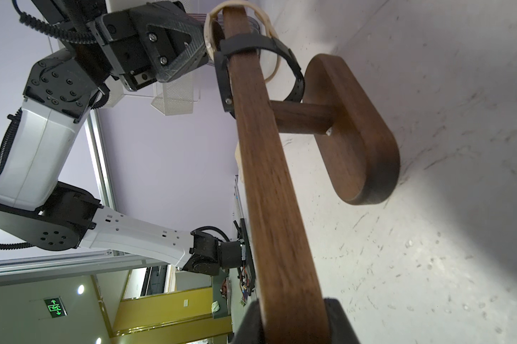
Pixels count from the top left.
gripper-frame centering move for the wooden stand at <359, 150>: 4 cm to the right, 4 cm up.
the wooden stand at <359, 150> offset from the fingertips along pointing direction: 7 cm.
